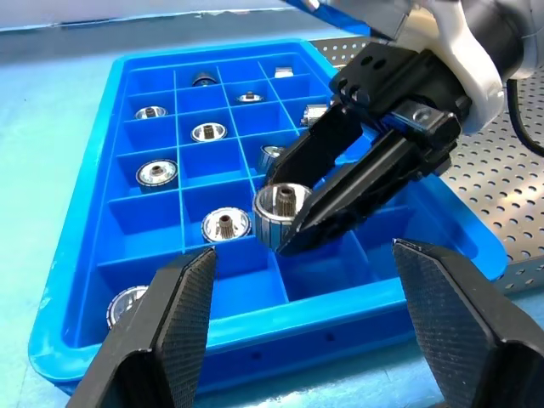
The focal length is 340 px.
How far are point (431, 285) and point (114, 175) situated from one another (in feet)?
0.736

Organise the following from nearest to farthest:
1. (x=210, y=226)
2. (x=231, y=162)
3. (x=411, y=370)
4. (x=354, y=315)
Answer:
(x=354, y=315) → (x=411, y=370) → (x=210, y=226) → (x=231, y=162)

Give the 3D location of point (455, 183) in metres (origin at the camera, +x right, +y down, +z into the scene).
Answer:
(0.166, -0.022, 0.304)

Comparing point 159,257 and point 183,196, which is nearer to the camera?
point 159,257

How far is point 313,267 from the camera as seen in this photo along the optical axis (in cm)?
22.7

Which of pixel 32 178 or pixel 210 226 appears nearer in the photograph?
pixel 210 226

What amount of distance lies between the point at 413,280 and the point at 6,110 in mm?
487

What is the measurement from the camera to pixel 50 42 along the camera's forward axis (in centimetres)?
52.3

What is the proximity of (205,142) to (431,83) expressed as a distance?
17.2 centimetres

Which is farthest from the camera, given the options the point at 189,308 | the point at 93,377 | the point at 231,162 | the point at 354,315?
the point at 231,162

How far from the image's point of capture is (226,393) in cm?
17.3

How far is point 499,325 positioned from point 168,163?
0.776 ft

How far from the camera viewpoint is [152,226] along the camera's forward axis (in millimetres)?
238

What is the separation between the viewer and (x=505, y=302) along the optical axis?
2.67 inches

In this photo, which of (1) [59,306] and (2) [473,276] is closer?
(2) [473,276]

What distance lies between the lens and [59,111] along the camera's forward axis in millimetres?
391

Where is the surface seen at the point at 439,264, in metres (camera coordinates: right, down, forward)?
(0.040, 0.014, 0.081)

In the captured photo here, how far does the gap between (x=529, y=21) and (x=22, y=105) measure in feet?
1.609

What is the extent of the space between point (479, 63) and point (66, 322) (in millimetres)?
208

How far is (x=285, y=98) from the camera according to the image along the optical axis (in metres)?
0.340

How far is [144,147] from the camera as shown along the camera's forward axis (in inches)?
11.66

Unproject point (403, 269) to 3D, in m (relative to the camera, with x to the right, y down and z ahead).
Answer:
(0.040, 0.019, 0.102)

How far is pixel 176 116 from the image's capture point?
0.287 m
